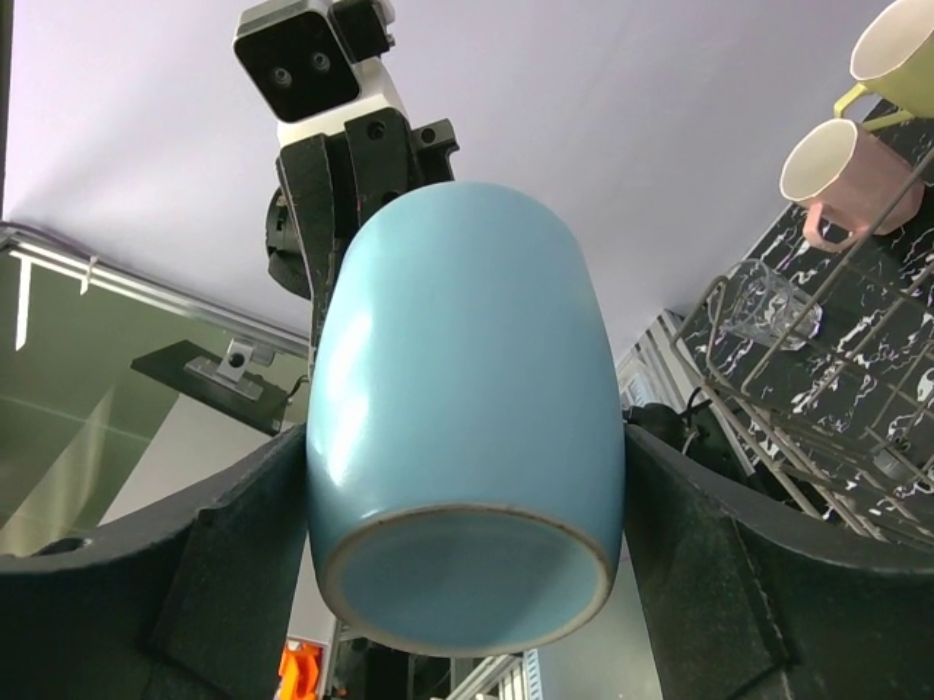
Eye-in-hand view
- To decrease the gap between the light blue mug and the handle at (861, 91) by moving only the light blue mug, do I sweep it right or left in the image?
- right
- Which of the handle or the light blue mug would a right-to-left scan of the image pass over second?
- the light blue mug
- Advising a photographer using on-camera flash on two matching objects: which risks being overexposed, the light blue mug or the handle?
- the light blue mug
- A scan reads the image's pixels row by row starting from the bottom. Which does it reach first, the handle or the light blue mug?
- the light blue mug
